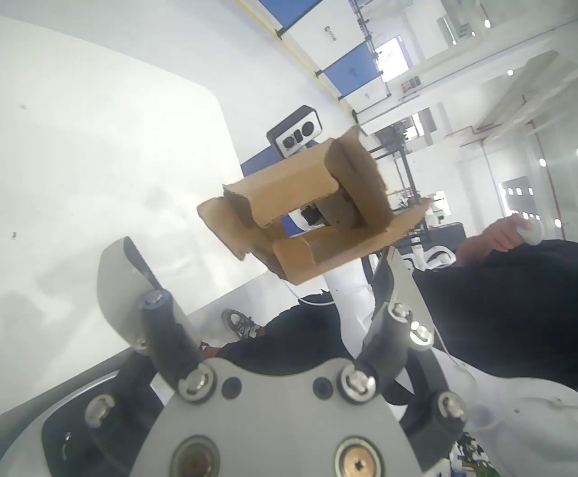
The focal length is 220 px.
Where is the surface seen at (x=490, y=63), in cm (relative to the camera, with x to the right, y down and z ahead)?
(412.0, -344.3, 372.7)

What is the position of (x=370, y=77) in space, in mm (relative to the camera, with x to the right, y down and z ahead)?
(1998, -3604, 4639)

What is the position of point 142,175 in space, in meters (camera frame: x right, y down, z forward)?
(-0.282, -0.130, 0.431)

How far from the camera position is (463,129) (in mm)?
5643

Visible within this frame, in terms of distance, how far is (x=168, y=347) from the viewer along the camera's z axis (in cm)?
6.2

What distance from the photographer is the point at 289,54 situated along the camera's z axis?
340.1cm

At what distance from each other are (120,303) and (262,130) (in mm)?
2459

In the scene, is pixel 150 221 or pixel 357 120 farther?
pixel 357 120

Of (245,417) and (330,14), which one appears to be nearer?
(245,417)

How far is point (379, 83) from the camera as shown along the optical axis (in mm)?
4950

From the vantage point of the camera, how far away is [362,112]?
5954 mm

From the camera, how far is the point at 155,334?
2.50 inches

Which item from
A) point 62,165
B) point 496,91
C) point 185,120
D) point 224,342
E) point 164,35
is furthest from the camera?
point 496,91

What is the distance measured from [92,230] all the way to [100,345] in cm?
18.3

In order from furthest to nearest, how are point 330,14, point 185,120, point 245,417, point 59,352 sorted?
1. point 330,14
2. point 185,120
3. point 59,352
4. point 245,417

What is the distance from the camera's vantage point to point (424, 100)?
487.1 cm

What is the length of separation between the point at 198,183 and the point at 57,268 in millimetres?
328

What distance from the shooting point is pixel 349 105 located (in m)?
5.760

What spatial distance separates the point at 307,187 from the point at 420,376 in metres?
0.082

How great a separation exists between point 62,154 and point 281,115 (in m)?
2.758

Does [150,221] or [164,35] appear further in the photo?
[164,35]

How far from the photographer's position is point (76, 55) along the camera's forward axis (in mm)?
369

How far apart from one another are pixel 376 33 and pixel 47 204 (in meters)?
7.120
